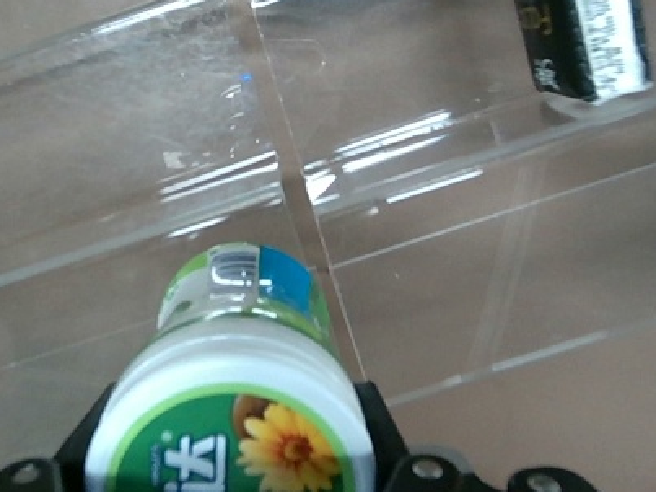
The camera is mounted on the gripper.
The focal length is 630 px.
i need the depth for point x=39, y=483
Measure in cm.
10.3 centimetres.

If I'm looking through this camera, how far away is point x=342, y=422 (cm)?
11.9 centimetres.

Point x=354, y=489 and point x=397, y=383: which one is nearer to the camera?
Point x=354, y=489.

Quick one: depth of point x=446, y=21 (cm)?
34.0 centimetres.

